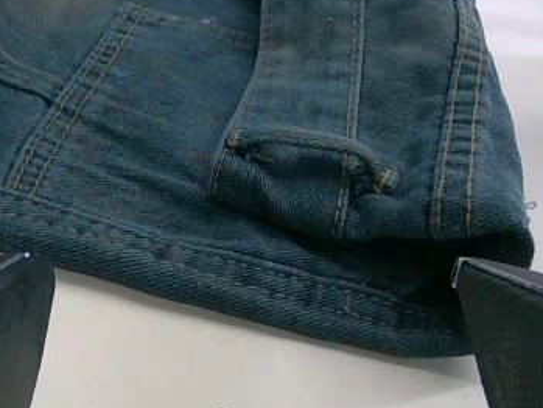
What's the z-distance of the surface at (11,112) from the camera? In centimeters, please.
approximately 19.2cm
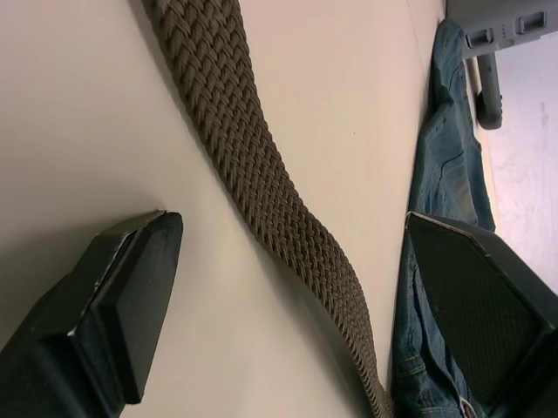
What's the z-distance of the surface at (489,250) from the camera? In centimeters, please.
approximately 6.9cm
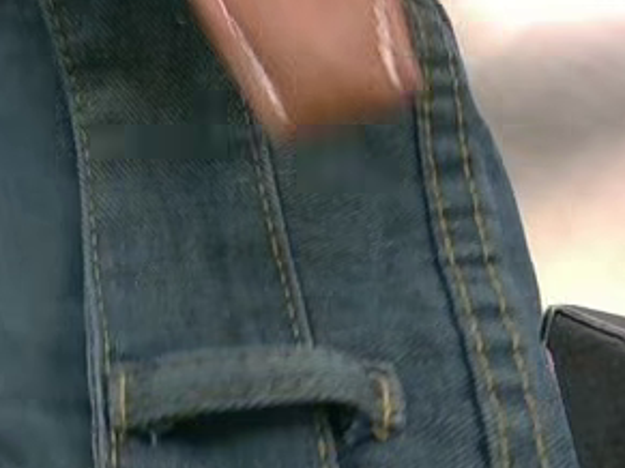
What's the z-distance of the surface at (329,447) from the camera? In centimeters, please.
approximately 14.7cm
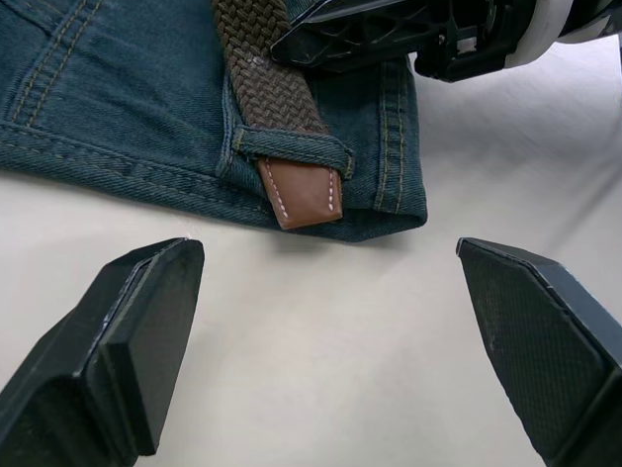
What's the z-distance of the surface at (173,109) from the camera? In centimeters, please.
approximately 15.1cm
